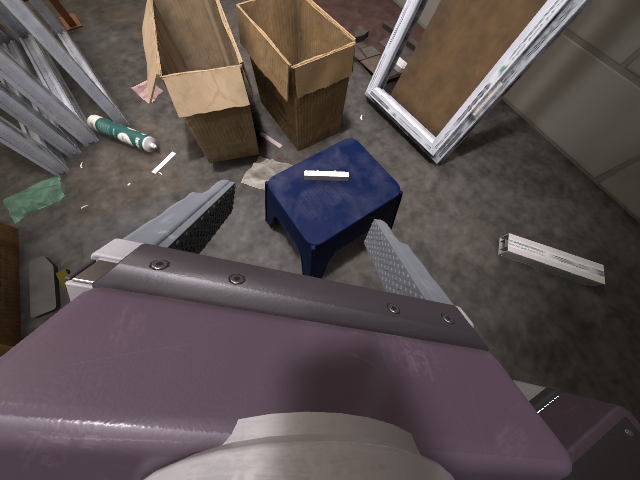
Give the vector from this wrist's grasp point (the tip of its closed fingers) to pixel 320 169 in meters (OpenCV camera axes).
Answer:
(0.013, -0.131, 0.307)

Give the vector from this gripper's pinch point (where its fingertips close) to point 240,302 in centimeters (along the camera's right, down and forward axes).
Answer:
(-0.9, 3.6, -12.5)

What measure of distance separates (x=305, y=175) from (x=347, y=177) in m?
0.086

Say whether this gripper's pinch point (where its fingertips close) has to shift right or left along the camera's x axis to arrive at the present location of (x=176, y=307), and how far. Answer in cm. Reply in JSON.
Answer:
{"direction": "left", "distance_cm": 2.1}

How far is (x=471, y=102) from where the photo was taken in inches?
23.55

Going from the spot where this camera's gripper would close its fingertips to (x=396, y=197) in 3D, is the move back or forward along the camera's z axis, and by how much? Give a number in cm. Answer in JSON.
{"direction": "forward", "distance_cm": 30.3}

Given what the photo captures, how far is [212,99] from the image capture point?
0.516 meters

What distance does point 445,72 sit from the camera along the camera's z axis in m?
0.680

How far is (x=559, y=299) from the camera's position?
60.9 cm

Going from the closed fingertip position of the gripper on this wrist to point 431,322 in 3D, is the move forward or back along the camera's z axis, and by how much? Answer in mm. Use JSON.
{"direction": "back", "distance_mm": 109}

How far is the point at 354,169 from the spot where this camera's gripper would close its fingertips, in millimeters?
348

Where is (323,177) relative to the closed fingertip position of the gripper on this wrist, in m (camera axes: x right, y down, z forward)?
(0.019, -0.109, 0.288)

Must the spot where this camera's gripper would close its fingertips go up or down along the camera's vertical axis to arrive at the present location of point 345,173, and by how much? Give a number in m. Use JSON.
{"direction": "up", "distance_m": 0.117}

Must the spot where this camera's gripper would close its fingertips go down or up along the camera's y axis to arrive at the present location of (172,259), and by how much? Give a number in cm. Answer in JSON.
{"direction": "down", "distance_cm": 2.6}

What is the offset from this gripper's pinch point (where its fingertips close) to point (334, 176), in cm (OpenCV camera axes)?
(4.2, -11.0, 28.5)

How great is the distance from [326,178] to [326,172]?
0.47 inches

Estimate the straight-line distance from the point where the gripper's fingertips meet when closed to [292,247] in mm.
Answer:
458

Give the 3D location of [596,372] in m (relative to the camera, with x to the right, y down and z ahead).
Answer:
(0.659, 0.316, 0.546)

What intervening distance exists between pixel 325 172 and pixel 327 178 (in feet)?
0.042

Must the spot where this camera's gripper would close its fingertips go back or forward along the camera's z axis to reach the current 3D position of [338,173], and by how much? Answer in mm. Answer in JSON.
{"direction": "forward", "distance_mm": 287}
